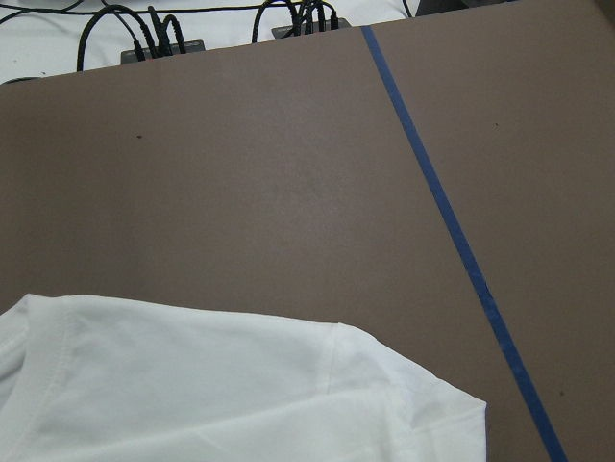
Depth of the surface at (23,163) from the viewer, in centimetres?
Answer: Around 33.5 cm.
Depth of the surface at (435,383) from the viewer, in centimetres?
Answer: Around 28.3 cm.
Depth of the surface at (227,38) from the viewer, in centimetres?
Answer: Around 54.0 cm.
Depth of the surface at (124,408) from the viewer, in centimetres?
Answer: Around 26.6 cm.
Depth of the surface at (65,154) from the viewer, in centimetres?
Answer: Around 34.0 cm.
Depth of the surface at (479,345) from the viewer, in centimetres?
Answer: Around 29.7 cm.
